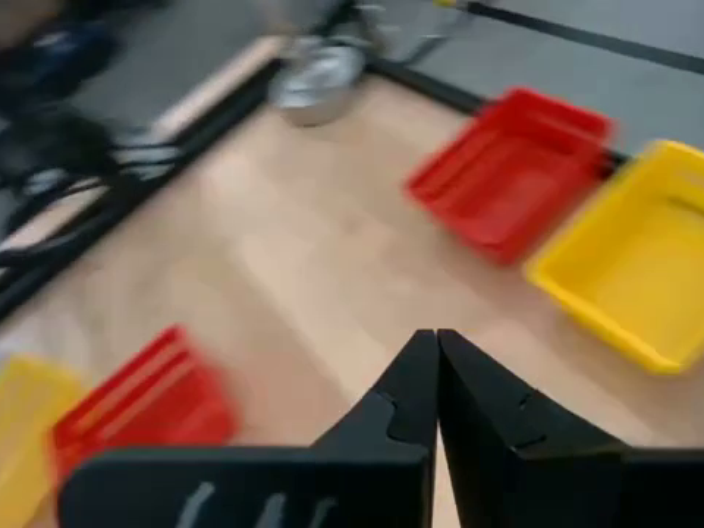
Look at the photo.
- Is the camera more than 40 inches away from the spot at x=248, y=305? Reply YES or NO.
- NO
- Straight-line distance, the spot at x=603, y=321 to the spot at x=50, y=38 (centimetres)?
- 399.2 centimetres
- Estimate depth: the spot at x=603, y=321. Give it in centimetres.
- 28.6 centimetres
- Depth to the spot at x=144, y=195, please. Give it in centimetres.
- 70.5 centimetres
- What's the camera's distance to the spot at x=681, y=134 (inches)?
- 54.0 inches
